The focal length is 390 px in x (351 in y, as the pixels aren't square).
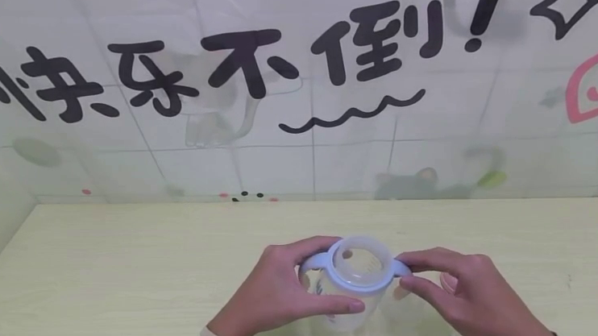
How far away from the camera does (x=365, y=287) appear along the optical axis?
1.158 ft

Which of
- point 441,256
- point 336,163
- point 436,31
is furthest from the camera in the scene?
point 336,163

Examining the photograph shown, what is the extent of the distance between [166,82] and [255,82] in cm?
11.2

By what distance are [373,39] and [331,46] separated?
1.93 inches

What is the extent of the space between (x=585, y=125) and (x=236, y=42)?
0.50 m

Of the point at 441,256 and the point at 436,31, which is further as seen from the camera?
the point at 436,31

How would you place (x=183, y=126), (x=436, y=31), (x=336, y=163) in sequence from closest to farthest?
(x=436, y=31)
(x=183, y=126)
(x=336, y=163)

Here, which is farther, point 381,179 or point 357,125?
point 381,179

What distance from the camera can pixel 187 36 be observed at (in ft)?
1.48

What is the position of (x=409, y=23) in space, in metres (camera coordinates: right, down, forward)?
(0.128, -0.184, 0.448)

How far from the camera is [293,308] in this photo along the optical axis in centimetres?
35.5

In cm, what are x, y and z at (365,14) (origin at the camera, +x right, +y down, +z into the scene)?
(7.2, -18.5, 42.6)

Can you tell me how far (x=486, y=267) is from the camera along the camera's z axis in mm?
326

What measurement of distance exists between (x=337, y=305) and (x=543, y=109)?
413 mm

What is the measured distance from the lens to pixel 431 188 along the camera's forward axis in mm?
643

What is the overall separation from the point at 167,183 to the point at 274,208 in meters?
0.18

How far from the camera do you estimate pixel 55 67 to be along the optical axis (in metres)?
0.48

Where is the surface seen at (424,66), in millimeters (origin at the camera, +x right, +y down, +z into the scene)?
(159, -142, 488)

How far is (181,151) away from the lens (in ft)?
1.92

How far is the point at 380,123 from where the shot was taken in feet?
1.80

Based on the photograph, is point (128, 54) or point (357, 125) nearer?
point (128, 54)

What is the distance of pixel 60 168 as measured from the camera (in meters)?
0.62

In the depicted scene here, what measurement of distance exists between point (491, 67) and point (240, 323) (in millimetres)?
444
